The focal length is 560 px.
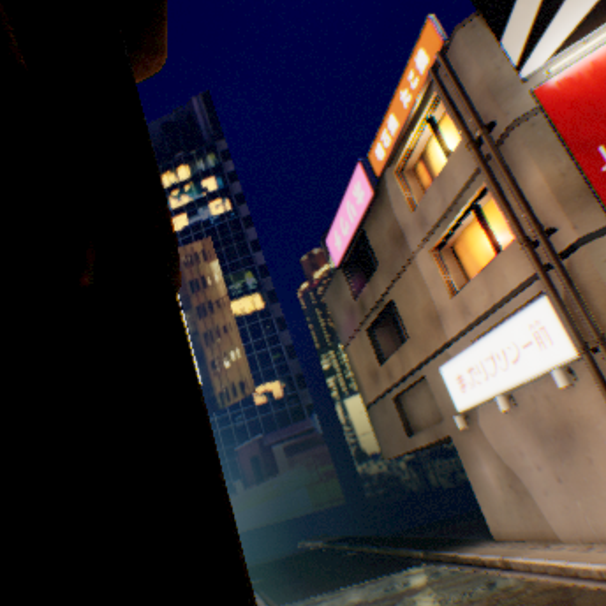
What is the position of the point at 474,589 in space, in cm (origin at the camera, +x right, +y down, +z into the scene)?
(364, 633, 1371)

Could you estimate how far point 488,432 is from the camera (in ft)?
58.2

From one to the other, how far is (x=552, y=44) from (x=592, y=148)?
2550 mm

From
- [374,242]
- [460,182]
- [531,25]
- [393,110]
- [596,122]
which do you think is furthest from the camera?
[374,242]

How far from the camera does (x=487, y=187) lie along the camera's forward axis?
14823mm

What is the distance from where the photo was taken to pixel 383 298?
73.8 ft

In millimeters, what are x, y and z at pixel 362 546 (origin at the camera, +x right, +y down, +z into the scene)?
(2465, 11315, 27676)

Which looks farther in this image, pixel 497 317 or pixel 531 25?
pixel 497 317

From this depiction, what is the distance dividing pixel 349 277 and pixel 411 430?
694 centimetres

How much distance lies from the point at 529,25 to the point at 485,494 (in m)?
13.2

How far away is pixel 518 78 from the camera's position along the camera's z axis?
13462 millimetres

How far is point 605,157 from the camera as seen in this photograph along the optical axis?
12368 mm

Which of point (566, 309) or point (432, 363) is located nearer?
point (566, 309)

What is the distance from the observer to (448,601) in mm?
13098

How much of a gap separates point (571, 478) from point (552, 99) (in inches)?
341

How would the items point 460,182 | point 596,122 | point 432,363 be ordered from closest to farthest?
point 596,122
point 460,182
point 432,363

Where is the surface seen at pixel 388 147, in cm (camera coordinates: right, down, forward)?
(257, -504, 1870)

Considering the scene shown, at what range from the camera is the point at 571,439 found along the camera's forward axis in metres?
14.4

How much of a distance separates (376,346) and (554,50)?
553 inches

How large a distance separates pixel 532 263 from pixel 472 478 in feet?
28.8

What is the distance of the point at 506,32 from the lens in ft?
44.7

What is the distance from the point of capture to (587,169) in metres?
12.5

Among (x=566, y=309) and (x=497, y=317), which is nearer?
(x=566, y=309)
